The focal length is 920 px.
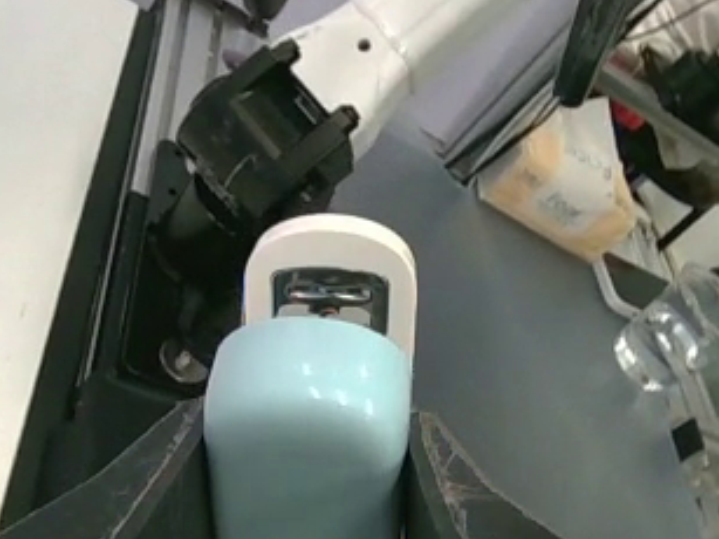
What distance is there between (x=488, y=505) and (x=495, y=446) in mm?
559

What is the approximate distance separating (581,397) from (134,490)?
27.00 inches

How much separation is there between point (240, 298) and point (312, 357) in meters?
0.443

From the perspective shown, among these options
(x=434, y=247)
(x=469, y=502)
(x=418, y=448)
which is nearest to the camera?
(x=469, y=502)

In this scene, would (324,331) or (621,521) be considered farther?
(621,521)

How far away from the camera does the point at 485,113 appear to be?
0.833 m

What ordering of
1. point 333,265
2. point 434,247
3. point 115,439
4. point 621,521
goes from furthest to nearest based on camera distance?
1. point 434,247
2. point 621,521
3. point 115,439
4. point 333,265

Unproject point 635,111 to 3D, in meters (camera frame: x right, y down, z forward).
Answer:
(0.402, -0.229, 1.364)

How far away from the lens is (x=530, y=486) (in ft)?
2.096

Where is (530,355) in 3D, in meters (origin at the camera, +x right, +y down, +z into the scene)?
(0.137, 0.069, 0.743)

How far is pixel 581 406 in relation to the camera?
2.432 feet

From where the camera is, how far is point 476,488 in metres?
0.104

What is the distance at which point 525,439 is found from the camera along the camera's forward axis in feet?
2.193

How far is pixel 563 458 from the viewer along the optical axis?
0.682 m

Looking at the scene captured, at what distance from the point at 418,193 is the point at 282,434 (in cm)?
67.9

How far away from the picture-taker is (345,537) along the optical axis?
13.0 centimetres

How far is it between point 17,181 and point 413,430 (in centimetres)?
45.5

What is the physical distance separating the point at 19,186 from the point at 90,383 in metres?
0.132

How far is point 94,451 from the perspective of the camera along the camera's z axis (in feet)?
1.477

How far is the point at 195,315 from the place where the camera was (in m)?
0.532

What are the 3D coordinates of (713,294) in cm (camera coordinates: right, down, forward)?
(31.6, 2.3, 82.9)

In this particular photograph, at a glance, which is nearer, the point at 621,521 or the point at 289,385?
the point at 289,385

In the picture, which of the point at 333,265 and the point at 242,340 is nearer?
the point at 242,340
